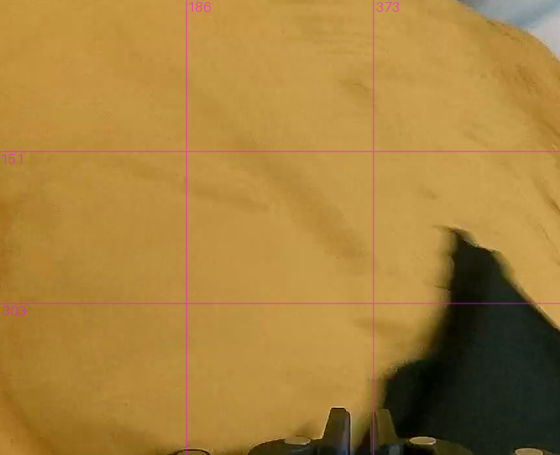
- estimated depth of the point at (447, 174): 44.2 cm
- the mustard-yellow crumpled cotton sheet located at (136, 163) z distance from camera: 15.6 cm
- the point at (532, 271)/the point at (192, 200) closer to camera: The point at (192, 200)
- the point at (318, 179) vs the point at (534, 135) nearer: The point at (318, 179)
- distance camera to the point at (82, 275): 12.3 cm
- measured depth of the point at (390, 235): 28.8 cm
